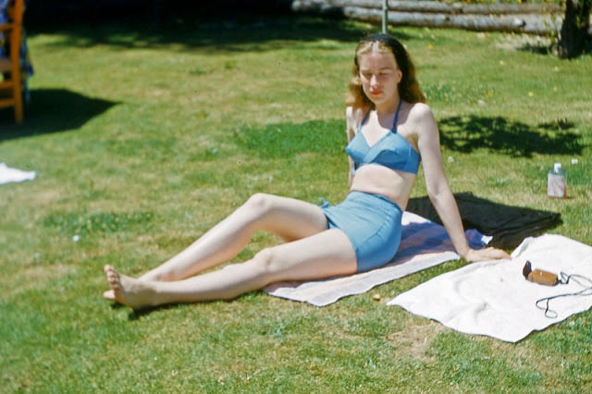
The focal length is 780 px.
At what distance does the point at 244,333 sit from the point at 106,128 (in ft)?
18.2

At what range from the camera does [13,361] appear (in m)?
4.19

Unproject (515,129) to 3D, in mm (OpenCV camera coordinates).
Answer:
(2096, -649, 7469)

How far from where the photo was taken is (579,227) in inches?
199

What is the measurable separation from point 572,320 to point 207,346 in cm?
177

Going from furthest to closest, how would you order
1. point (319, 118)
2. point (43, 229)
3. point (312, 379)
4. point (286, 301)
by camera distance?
point (319, 118)
point (43, 229)
point (286, 301)
point (312, 379)

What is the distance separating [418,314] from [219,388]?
110 centimetres

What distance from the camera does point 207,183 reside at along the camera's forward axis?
6.73 metres

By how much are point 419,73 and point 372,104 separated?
570 centimetres

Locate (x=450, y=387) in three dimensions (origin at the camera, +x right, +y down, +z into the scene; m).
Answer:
(0.65, 0.81, 3.31)

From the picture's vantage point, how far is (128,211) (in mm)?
6266

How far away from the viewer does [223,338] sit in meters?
3.89

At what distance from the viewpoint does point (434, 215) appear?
5309 millimetres

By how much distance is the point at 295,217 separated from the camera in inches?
171

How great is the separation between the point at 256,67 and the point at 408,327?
811 cm

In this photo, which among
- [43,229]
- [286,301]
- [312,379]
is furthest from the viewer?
[43,229]

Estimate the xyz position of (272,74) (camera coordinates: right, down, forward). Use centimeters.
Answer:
(-33, -172, 1098)

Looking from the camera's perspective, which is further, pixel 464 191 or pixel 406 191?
pixel 464 191

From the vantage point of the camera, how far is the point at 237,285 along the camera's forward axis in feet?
13.8

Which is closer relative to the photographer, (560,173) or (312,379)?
(312,379)

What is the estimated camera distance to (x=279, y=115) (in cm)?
876

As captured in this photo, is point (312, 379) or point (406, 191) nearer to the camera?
point (312, 379)

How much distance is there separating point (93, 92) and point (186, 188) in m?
4.75
